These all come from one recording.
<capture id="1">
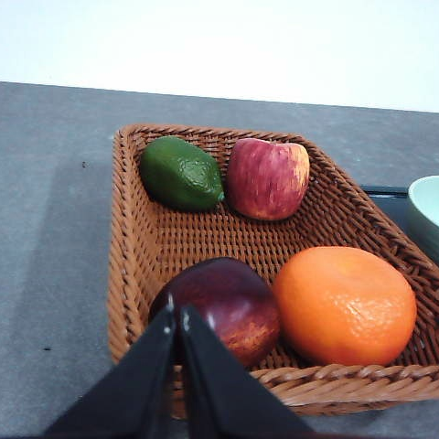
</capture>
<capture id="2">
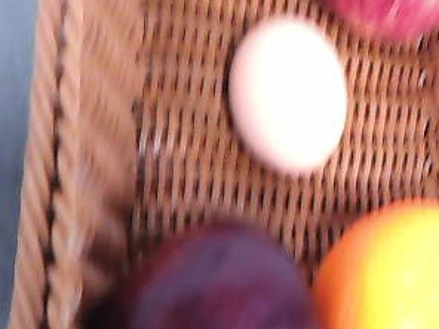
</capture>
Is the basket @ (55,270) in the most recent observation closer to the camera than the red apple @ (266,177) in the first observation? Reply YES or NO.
YES.

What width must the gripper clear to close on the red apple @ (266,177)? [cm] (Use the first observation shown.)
6.7 centimetres.

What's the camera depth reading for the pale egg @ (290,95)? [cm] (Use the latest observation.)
23.9 centimetres.

